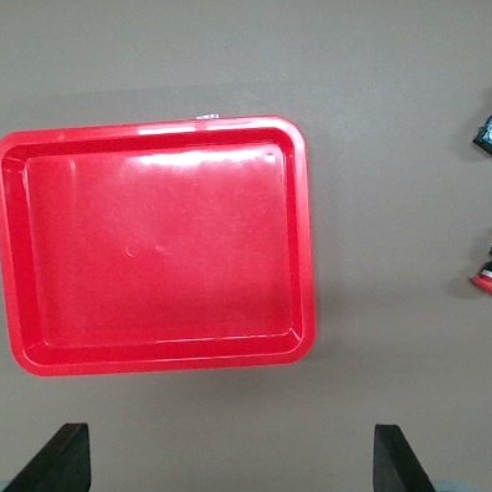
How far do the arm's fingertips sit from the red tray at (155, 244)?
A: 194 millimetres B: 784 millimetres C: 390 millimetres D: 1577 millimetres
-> C
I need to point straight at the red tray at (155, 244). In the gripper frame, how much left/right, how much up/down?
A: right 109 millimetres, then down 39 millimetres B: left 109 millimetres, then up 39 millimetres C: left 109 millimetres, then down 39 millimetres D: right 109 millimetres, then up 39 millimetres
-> B
